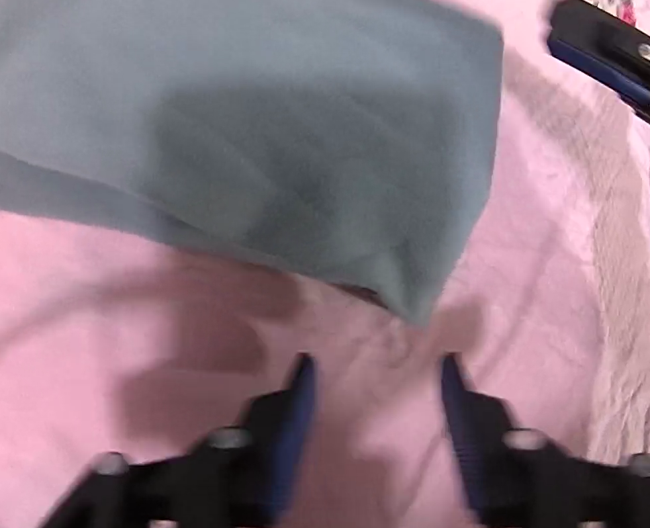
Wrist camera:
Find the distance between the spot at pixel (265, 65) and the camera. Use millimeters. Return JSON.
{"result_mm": 134}

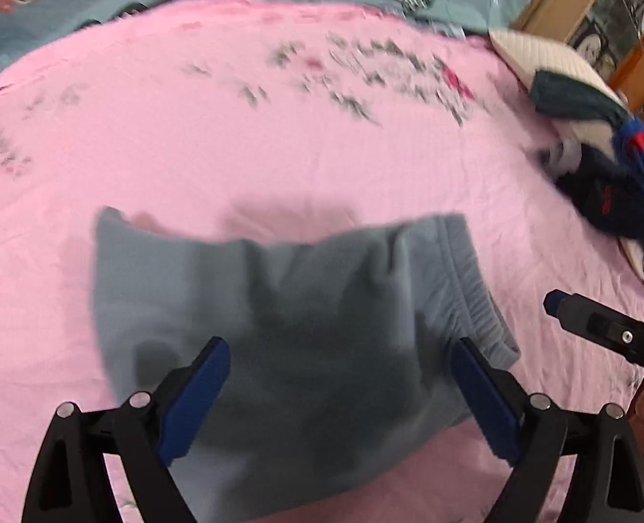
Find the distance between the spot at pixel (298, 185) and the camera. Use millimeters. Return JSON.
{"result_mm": 225}

